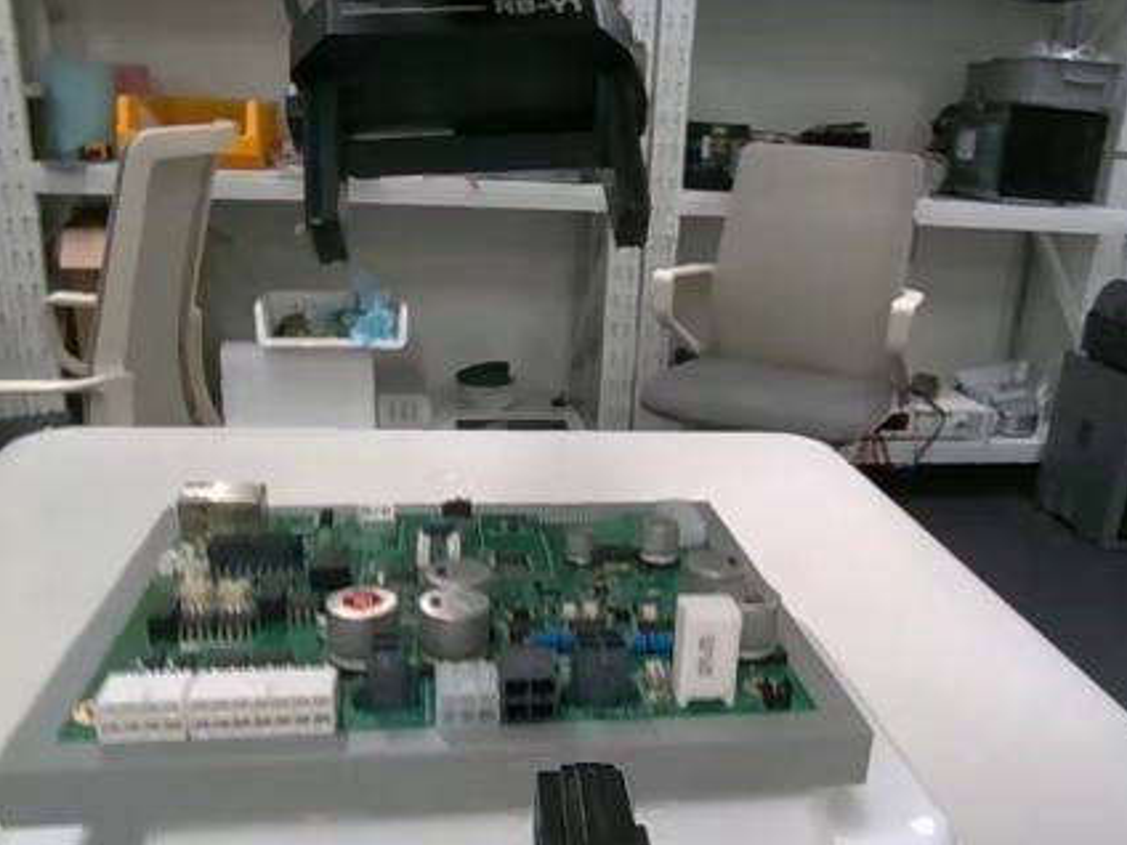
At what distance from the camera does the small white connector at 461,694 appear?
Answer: It's 23.9 centimeters away.
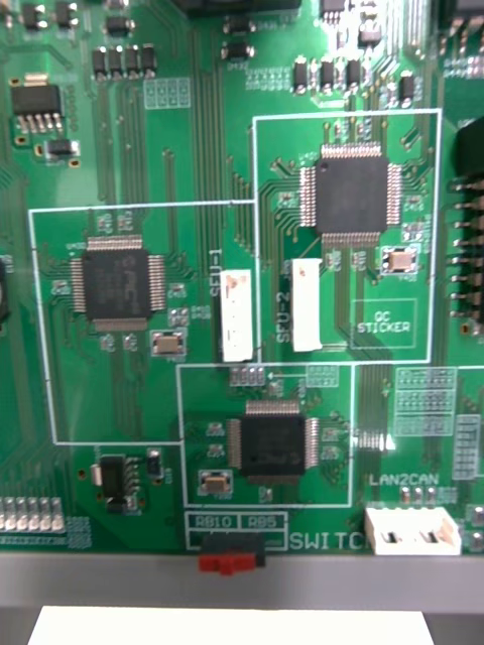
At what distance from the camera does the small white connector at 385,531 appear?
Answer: It's 5.9 centimeters away.
